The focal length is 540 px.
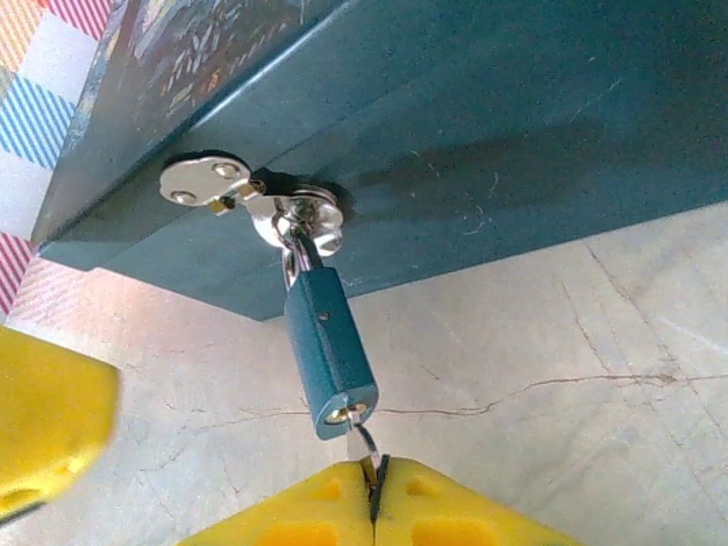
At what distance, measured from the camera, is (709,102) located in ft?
0.242

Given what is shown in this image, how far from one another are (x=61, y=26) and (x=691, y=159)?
747 mm

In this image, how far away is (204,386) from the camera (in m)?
0.205

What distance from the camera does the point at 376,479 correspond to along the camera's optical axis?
8.1 cm

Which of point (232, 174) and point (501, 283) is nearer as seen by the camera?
point (232, 174)

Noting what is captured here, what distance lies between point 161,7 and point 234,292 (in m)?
0.079

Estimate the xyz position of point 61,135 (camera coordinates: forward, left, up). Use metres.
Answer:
(0.641, 0.361, 0.164)

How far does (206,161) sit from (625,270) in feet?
0.266

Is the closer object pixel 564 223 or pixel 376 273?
pixel 564 223

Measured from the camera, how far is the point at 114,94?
135 millimetres

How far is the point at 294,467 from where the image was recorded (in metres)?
0.152

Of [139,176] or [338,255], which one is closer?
[139,176]

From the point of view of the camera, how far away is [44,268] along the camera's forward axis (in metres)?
0.498

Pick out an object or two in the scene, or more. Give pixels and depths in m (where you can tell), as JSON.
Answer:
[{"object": "hasp", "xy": [242, 200], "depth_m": 0.102}, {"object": "dark-blue tin", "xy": [549, 85], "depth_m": 0.073}, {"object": "padlock", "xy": [328, 350], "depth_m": 0.089}, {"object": "key", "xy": [368, 441]}, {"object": "pale marbled bench", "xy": [644, 372], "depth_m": 0.095}]

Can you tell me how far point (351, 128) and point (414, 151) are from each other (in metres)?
0.012

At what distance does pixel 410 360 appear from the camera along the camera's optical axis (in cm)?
13.5

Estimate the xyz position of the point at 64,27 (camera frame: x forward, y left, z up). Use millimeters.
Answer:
(646, 359, 293)

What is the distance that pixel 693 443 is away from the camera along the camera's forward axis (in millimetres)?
85
